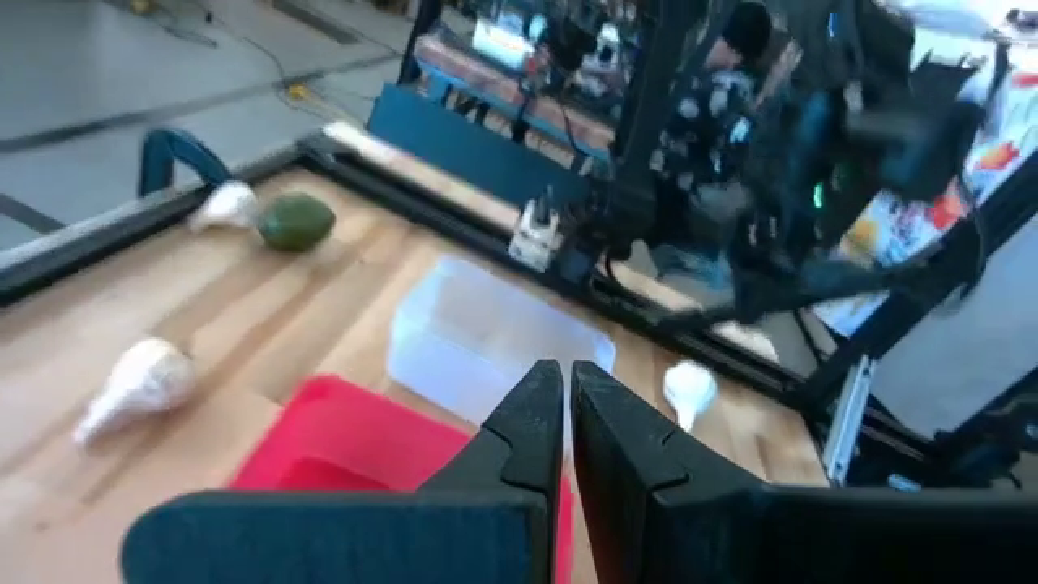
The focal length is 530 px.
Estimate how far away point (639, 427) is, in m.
0.073
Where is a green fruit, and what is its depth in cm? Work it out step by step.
Position in the image: (297, 219)
Edges: (271, 247), (319, 200)
Size in pixels = √((319 − 271)² + (247 − 200)²) = 67 px
Real size ≈ 6.4 cm
Distance = focal length × real size ÷ size in pixels = 530 × 6.4 ÷ 67 = 50.6 cm
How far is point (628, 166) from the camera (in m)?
0.570
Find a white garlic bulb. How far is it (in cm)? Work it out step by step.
Position in the image: (690, 383)
Edges: (665, 375), (706, 408)
Size in pixels = √((706 − 665)² + (408 − 375)²) = 53 px
Real size ≈ 5.3 cm
Distance = focal length × real size ÷ size in pixels = 530 × 5.3 ÷ 53 = 53.0 cm
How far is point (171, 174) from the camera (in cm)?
52.6
